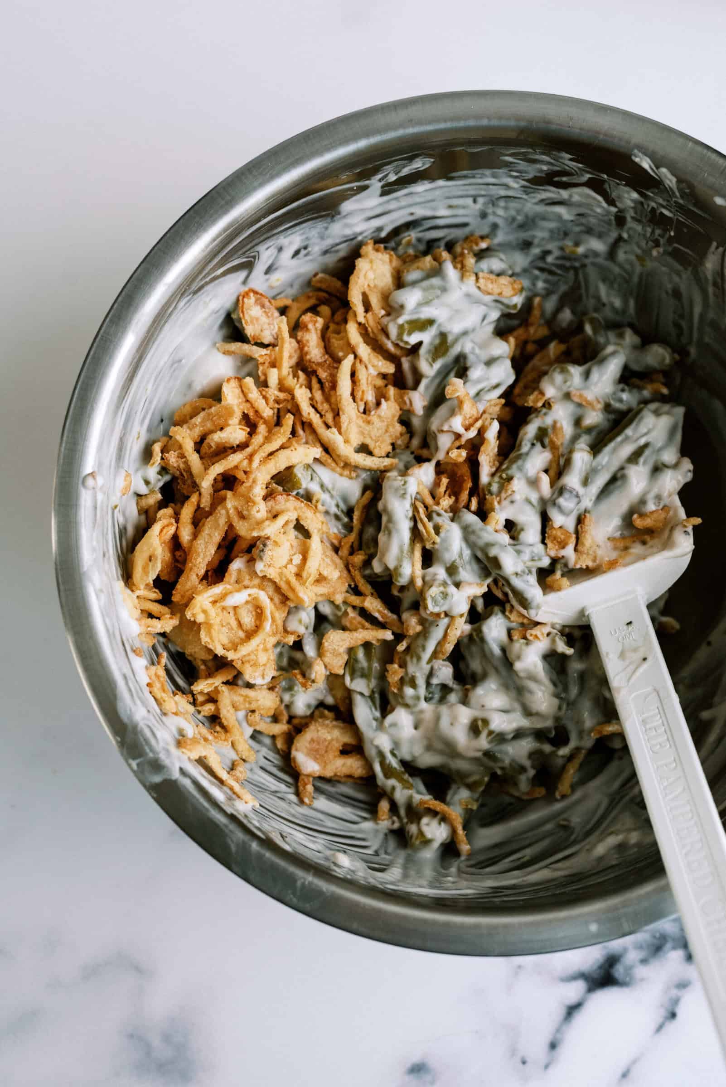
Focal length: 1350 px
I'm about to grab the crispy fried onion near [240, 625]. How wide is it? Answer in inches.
Something like 1 inch.
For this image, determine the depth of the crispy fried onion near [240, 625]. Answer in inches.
Roughly 16 inches from the viewpoint.
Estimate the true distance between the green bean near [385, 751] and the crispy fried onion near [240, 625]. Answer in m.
Just about 0.06 meters.
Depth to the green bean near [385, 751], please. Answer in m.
Roughly 0.43 meters.
